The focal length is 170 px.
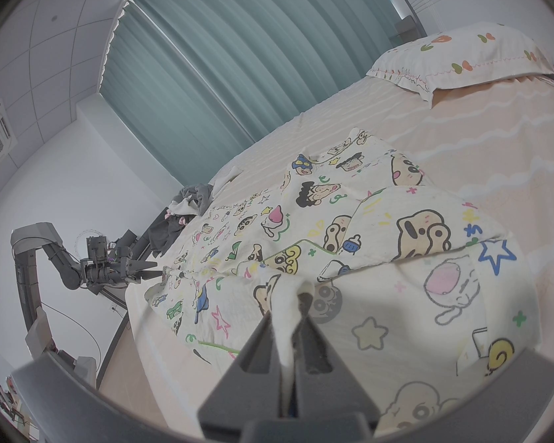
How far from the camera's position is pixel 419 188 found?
0.366 feet

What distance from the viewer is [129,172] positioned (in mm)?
2026

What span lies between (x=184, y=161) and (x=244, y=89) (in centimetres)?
135.4

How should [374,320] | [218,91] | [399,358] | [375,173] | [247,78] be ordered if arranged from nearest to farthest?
[399,358] → [374,320] → [375,173] → [247,78] → [218,91]

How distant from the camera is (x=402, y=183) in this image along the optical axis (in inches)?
4.97

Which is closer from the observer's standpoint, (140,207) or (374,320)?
(374,320)

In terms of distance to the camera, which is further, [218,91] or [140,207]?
[140,207]

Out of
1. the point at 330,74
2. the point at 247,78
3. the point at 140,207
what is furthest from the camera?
the point at 140,207

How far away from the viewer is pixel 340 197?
0.187 metres

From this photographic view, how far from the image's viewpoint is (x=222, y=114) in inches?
59.43

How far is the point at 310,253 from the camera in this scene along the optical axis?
0.164 m

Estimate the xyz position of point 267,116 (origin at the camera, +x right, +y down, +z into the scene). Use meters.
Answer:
(-0.095, -0.964, 1.424)

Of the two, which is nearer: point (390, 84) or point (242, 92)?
point (390, 84)

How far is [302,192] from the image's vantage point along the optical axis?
0.788ft

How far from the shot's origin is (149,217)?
2247 millimetres

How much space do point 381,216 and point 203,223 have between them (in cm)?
50.0

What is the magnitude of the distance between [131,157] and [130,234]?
115.1 cm

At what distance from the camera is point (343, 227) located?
0.514 feet

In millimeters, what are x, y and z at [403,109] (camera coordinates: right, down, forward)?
(246, -219, 244)

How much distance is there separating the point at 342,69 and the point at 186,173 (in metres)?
2.315

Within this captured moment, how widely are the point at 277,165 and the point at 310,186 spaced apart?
0.865ft

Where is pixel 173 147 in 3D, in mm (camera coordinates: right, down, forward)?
(-1406, -989, 1999)

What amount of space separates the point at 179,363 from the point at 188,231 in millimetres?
546
